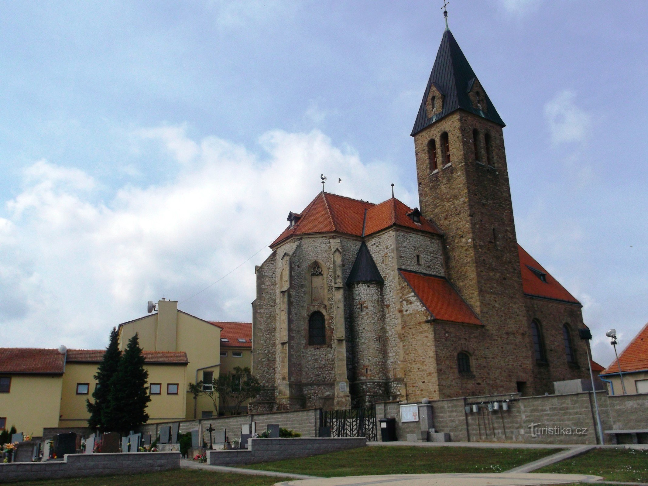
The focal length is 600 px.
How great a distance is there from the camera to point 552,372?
35.7 metres

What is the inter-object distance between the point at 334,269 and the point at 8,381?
19953mm

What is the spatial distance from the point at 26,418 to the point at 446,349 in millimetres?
23981

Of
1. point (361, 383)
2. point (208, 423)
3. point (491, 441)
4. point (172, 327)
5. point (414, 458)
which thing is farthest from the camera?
point (172, 327)

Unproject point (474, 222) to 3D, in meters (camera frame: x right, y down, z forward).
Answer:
(8.62, -1.19, 34.06)

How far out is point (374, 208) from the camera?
3784cm

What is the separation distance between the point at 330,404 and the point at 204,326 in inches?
599

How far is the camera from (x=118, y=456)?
15891 millimetres

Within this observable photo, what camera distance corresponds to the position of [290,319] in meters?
32.7

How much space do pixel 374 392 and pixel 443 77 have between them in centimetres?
2042

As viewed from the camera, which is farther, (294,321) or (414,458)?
(294,321)

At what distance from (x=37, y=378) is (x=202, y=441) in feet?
53.0

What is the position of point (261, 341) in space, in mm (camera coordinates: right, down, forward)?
(-3656, 5777, 34781)

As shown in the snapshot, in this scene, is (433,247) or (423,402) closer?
(423,402)

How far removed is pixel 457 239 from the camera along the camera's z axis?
34.4m

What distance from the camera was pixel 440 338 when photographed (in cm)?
2927

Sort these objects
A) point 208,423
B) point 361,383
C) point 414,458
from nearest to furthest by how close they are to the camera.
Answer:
point 414,458, point 208,423, point 361,383

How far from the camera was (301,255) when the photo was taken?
34.2 m

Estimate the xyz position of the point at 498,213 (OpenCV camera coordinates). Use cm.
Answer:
(1043, -174, 3562)

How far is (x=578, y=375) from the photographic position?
37375 mm

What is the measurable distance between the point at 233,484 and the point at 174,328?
31834mm

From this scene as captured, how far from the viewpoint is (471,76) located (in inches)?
1515

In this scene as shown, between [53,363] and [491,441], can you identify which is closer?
[491,441]
